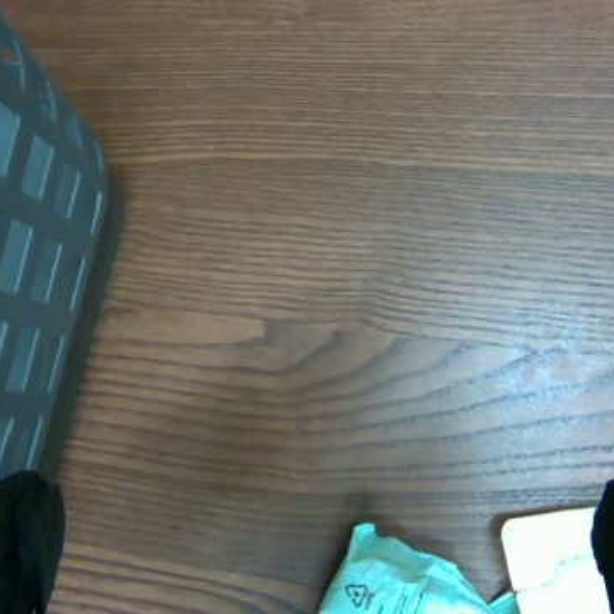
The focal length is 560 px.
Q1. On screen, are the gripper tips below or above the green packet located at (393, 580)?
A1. above

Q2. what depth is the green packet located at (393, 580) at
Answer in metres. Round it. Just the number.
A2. 0.23

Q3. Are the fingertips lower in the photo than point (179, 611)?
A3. no

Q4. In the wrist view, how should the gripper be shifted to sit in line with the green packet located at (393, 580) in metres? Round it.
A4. 0.03 right / 0.13 down

